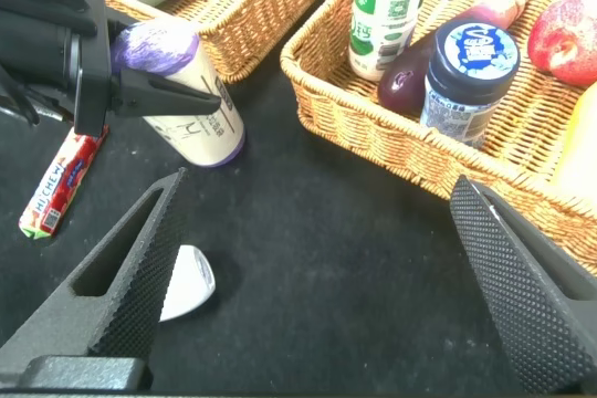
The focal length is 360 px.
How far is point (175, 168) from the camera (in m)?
0.34
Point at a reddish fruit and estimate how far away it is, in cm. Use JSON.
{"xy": [589, 37], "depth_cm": 23.7}
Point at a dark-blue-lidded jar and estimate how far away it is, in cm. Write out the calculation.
Pixel: (474, 64)
Opposite edges: (429, 64), (504, 94)
Size in pixels = √((504 - 429)² + (94 - 64)²) = 81 px
Actual size ≈ 4.6 cm
Depth = focal length × actual size / size in pixels = 360 × 4.6 / 81 = 20.4 cm
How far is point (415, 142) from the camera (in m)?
0.24
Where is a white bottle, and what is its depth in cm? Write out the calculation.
Pixel: (383, 22)
Opposite edges: (349, 40), (410, 40)
Size in pixels = 410 - 349 = 61 px
Actual size ≈ 4.7 cm
Depth = focal length × actual size / size in pixels = 360 × 4.7 / 61 = 27.7 cm
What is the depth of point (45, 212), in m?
0.33
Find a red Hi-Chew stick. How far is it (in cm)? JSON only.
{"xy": [51, 199], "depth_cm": 33.2}
